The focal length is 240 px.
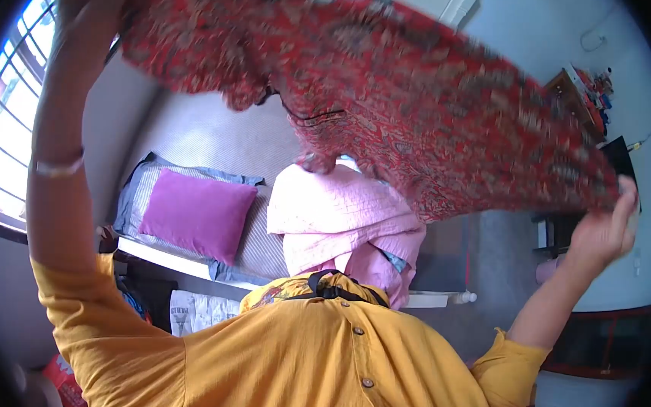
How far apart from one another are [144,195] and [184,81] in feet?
2.777

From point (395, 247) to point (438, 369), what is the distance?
0.523 metres

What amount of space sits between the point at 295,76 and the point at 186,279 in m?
1.313

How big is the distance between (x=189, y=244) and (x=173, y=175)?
0.925 ft

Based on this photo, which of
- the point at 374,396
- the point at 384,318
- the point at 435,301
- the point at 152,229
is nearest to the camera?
the point at 374,396

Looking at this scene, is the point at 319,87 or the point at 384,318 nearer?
the point at 319,87

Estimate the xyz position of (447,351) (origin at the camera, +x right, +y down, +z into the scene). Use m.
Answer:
(0.158, 0.192, 0.228)

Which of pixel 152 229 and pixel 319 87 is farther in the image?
pixel 152 229

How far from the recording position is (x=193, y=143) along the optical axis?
97.6 cm

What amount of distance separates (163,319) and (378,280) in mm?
1042

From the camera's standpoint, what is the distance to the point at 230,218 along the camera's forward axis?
2.316ft

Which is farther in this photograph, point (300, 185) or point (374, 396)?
point (300, 185)

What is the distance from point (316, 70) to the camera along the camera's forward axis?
0.713 ft

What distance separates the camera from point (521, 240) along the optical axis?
1447mm

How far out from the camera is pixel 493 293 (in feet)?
4.487

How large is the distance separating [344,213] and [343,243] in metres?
0.087

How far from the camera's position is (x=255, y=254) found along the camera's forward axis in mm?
735

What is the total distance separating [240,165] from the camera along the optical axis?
95.7cm

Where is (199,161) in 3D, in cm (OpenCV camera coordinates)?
(-57.0, -19.1, 94.4)

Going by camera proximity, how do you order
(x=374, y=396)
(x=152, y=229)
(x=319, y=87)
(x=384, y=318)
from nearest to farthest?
1. (x=374, y=396)
2. (x=319, y=87)
3. (x=384, y=318)
4. (x=152, y=229)

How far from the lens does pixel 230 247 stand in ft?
2.316

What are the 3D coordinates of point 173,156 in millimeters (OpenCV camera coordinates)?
(-730, -228, 937)

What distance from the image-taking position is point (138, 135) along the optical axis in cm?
86.0
